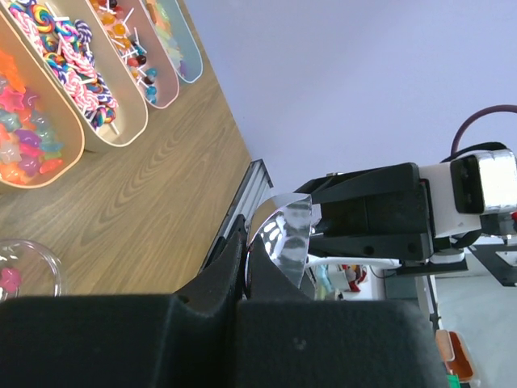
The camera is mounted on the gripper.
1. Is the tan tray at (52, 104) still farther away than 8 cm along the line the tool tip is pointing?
yes
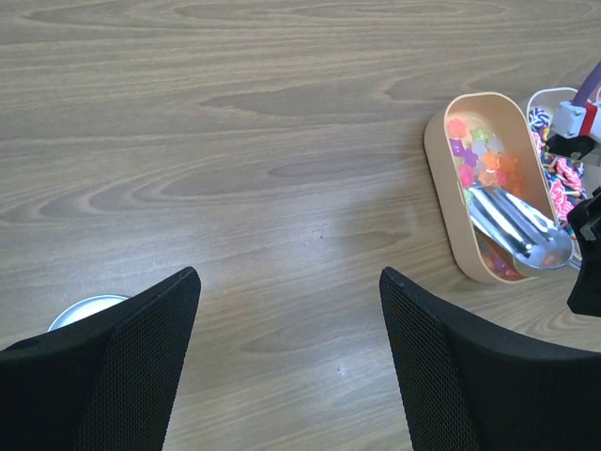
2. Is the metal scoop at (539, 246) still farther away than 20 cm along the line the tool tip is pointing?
no
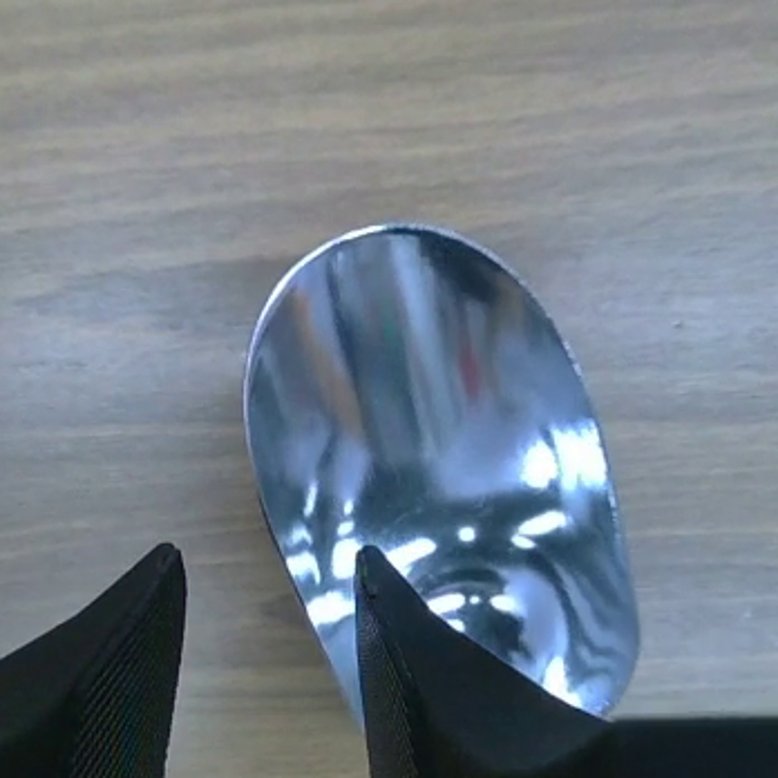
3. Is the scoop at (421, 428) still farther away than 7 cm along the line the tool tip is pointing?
no
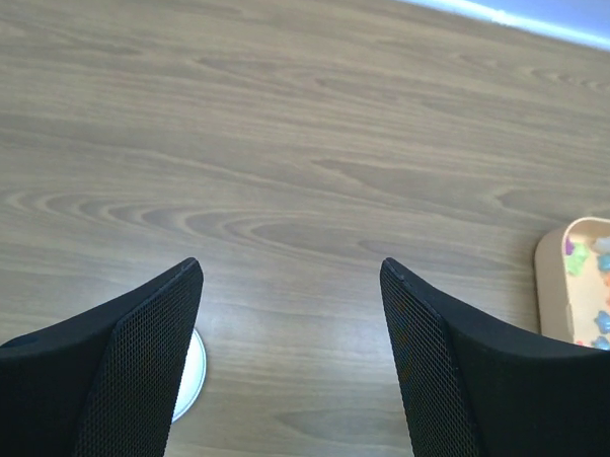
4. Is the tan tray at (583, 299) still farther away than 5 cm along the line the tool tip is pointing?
yes
